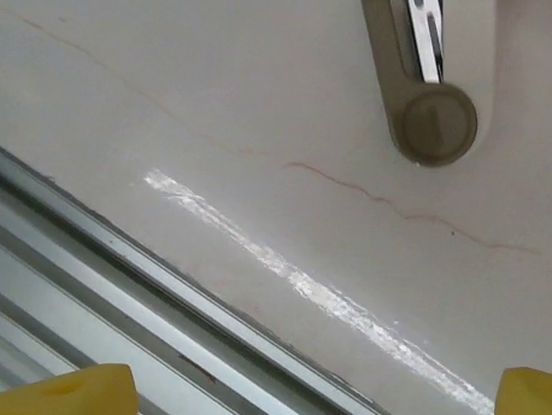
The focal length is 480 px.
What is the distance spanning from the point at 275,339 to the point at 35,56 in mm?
153

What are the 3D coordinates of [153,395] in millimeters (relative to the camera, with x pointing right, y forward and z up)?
(-54, 211, -83)

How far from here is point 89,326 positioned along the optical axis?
0.214m

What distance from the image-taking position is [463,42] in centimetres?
14.8

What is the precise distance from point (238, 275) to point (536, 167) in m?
0.119

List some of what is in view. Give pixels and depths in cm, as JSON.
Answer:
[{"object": "grey stapler", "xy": [427, 87], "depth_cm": 14.6}, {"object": "aluminium rail", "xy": [107, 292], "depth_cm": 20.9}, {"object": "table", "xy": [228, 39], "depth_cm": 18.1}]

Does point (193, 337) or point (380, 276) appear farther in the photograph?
point (193, 337)

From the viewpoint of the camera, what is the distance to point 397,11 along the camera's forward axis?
0.163m

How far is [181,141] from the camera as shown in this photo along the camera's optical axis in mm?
191

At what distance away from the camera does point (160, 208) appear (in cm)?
19.7

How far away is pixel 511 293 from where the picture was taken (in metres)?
0.165

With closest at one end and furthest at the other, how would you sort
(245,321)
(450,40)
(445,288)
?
1. (450,40)
2. (445,288)
3. (245,321)

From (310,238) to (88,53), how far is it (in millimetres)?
116

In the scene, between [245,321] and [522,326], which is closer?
[522,326]

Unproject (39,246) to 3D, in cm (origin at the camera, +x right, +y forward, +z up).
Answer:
(-10.4, 21.6, -1.7)

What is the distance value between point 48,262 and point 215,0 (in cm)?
13.3

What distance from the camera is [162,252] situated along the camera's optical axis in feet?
0.656

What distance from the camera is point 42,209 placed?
0.213m
